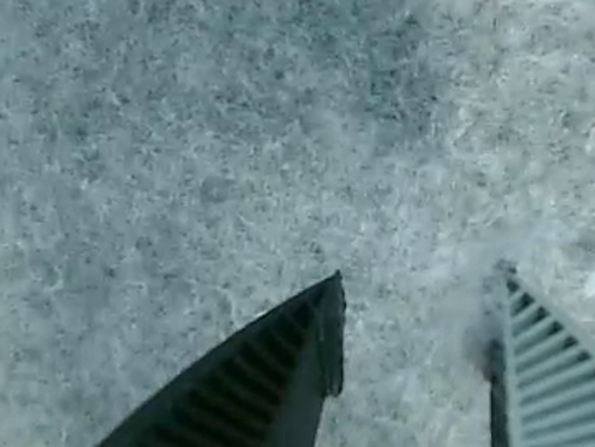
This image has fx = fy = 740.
<question>The spot at 46,175 — depth, in inches? Round it.</question>
<answer>7 in.</answer>
<question>Looking at this photo, what's the depth of the spot at 304,20, in inches? Round it.</question>
<answer>6 in.</answer>
<question>What depth does the camera see the spot at 290,294 at, in inches? Round it.</question>
<answer>7 in.</answer>
